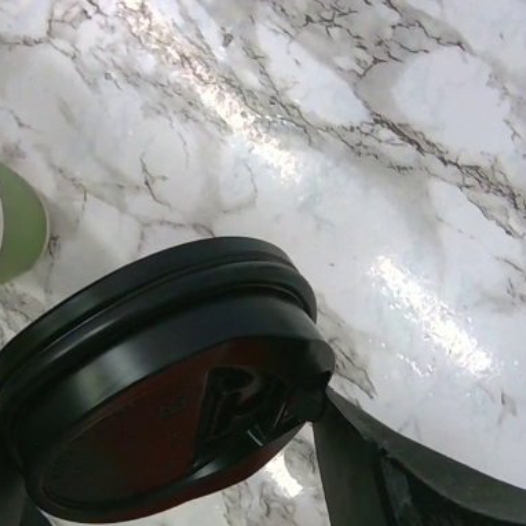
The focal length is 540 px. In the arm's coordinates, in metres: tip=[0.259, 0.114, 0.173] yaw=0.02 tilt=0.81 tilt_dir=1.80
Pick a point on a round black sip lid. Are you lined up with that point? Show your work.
Round black sip lid: at (200, 368)
Going straight down, the gripper lands at: (174, 404)
Offset right in the image ≈ 0.015 m
Offset up in the image ≈ 0.017 m
Image right, in the arm's axes = (cos(yaw), sin(yaw)) = (cos(0.02), sin(0.02)) = (1.000, 0.020)
Image up, in the arm's axes = (-sin(yaw), cos(yaw)) = (-0.020, 1.000)
Move = offset right × image right + offset up × image up = 0.015 × (1.000, 0.020) + 0.017 × (-0.020, 1.000) = (0.015, 0.017) m
New position = tip + move = (0.259, 0.114) + (0.015, 0.017) = (0.274, 0.131) m
Distance to move = √(0.015² + 0.017²) = 0.023 m
Lined up (within 0.02 m)? 0.023 ≥ 0.02, so no
